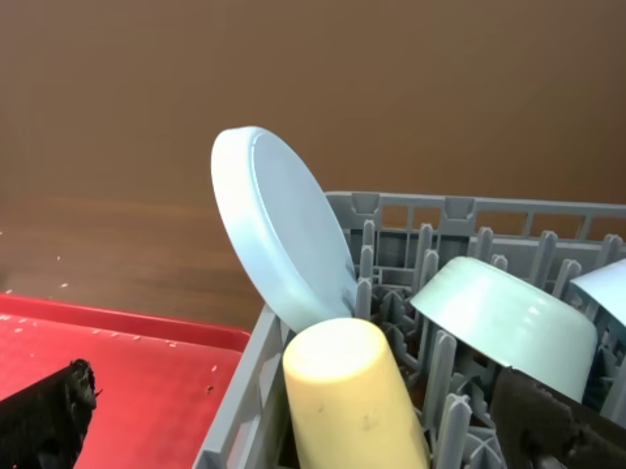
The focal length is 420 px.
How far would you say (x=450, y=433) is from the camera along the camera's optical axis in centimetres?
21.7

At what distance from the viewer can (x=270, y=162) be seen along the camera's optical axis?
29.7cm

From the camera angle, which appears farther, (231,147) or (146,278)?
(146,278)

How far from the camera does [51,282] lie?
485mm

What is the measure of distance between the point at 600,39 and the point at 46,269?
0.71 m

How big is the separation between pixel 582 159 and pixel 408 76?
9.69 inches

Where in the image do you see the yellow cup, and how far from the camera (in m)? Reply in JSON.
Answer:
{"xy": [355, 390], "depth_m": 0.206}

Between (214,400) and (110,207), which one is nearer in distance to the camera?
(214,400)

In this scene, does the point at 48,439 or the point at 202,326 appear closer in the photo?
the point at 48,439

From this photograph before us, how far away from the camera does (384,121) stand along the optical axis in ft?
1.91

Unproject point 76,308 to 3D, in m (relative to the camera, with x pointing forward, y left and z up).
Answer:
(0.407, 0.235, -0.073)

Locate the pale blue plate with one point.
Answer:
(275, 223)

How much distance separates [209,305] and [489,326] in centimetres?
29.0

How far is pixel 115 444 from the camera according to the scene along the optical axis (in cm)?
28.7

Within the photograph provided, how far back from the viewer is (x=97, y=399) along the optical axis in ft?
1.06

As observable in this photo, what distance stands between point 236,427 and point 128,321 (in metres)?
0.25

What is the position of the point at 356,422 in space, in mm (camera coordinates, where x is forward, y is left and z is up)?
(207, -21, -92)

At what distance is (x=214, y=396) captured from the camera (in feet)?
1.08

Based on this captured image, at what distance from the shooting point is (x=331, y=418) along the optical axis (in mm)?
207
